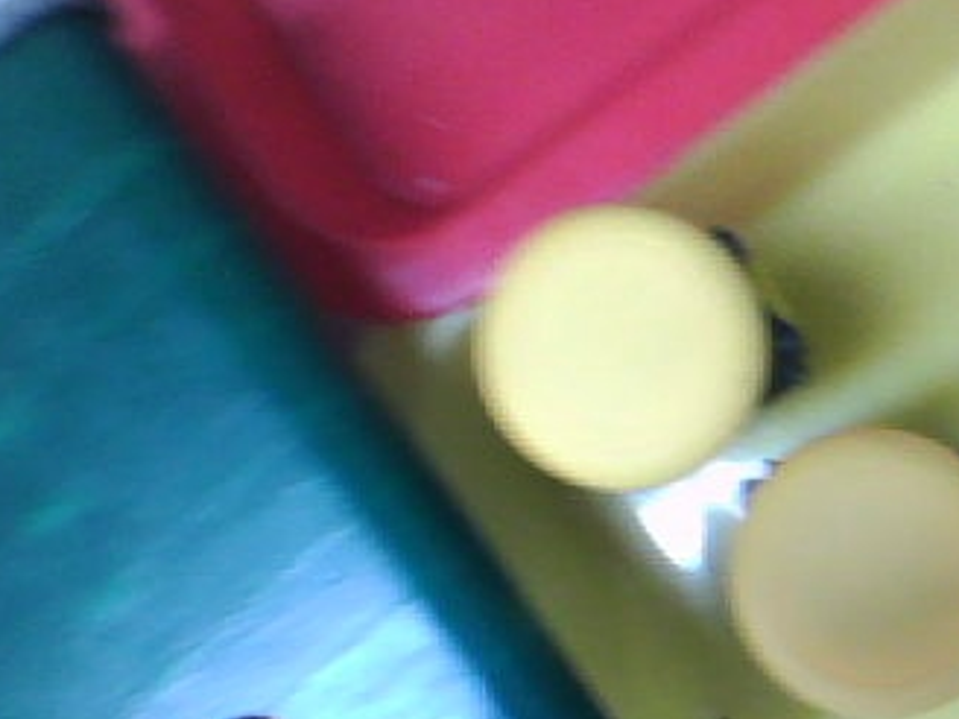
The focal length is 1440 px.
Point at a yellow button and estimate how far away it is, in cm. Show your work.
Position in the image: (621, 328)
Endpoints: (519, 449), (720, 248)
Span in pixels = √((720 - 519)² + (449 - 248)²) = 284 px
True span ≈ 3.9 cm
Depth = focal length × true span / span in pixels = 1440 × 3.9 / 284 = 19.8 cm
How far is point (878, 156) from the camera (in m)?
0.266
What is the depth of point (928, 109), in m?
0.264
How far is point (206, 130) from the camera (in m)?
0.250
